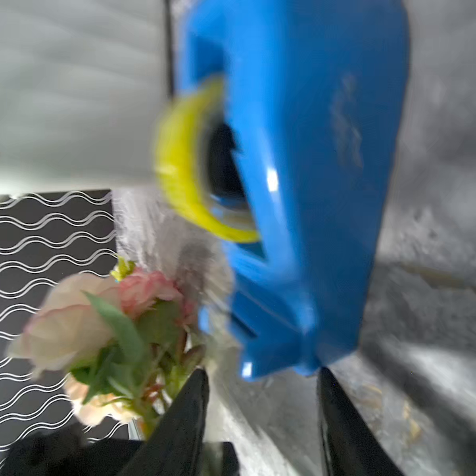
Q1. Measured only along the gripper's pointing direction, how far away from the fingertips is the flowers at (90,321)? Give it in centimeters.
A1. 7.0 centimeters

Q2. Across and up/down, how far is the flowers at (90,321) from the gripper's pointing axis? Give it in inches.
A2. left by 4.5 inches, down by 1.5 inches

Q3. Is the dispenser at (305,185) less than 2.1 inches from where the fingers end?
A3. no

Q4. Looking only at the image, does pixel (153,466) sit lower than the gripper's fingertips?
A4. yes

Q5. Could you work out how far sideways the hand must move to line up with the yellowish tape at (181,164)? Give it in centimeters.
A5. left by 2.1 centimeters

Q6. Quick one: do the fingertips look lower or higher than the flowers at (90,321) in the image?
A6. lower

